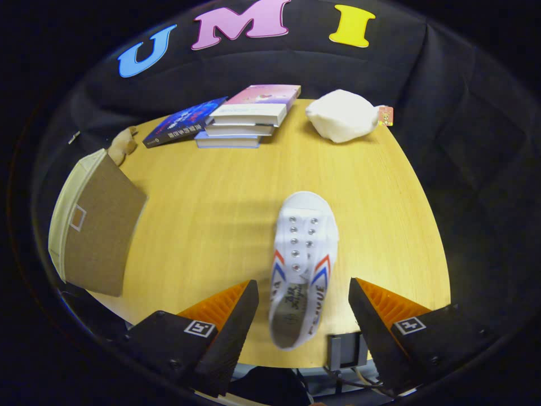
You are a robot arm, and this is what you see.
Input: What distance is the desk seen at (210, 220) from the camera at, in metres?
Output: 0.312 m
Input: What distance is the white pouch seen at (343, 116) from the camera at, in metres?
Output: 0.329 m
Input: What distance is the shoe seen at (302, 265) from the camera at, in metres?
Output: 0.204 m
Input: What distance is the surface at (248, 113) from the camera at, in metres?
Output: 0.343 m
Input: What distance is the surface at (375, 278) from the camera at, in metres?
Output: 0.213 m
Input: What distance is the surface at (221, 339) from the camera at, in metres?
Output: 0.064 m
